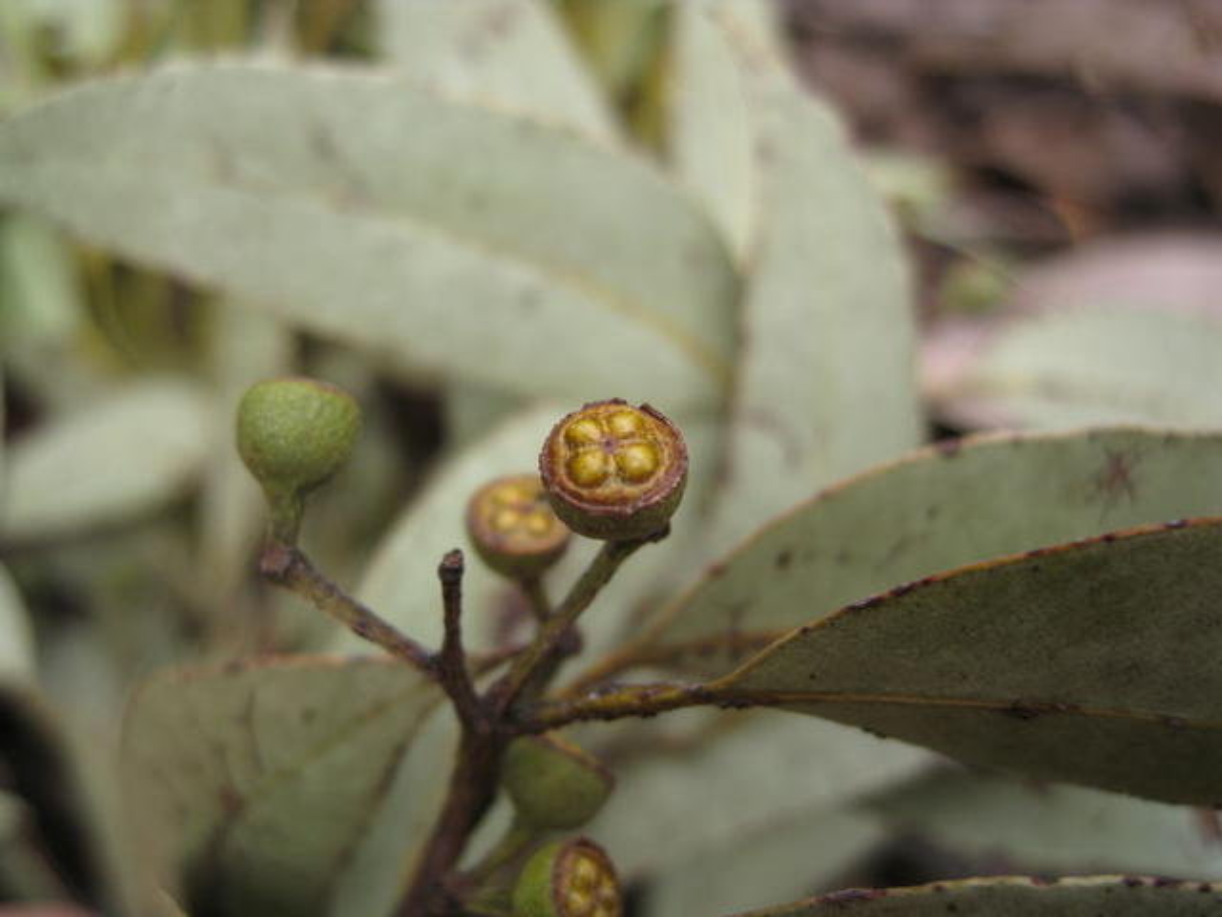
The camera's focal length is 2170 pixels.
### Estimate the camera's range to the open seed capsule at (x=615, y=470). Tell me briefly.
It's roughly 9.9 cm from the lens.

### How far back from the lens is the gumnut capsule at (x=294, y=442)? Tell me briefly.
About 10.8 cm from the camera.

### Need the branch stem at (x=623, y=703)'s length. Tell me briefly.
Roughly 1.2 cm at its longest.

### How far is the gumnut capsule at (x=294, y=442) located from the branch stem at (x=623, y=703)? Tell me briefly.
My estimate is 2.1 cm.

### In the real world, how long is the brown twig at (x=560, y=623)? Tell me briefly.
Looks like 1.1 cm.

